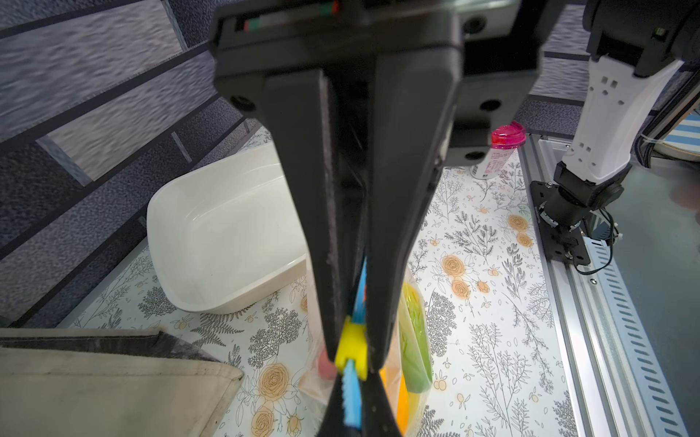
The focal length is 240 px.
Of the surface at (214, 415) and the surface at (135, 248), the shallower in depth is the surface at (214, 415).
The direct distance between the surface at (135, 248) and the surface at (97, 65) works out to eleven inches.
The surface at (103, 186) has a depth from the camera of sixteen inches.
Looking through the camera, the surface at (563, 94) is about twenty-five inches away.
